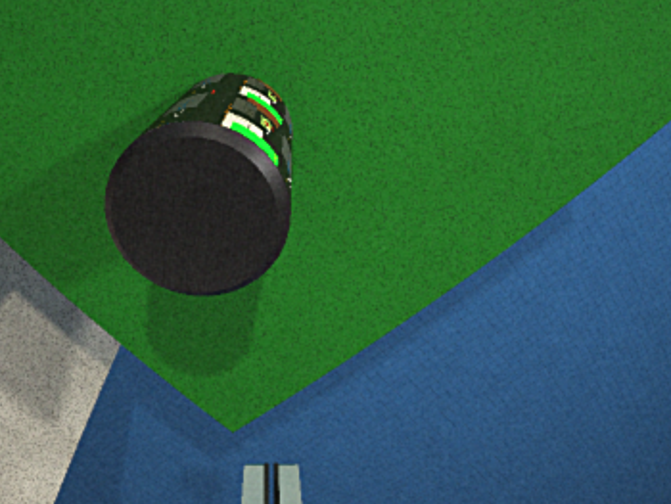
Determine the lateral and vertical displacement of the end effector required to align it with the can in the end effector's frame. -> left 0.021 metres and up 0.047 metres
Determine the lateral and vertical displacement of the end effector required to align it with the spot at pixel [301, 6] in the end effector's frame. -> right 0.016 metres and up 0.100 metres
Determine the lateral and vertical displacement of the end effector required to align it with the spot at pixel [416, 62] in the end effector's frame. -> right 0.078 metres and up 0.073 metres
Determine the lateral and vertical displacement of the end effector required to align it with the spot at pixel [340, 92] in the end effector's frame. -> right 0.037 metres and up 0.054 metres
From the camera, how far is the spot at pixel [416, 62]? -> 0.262 metres
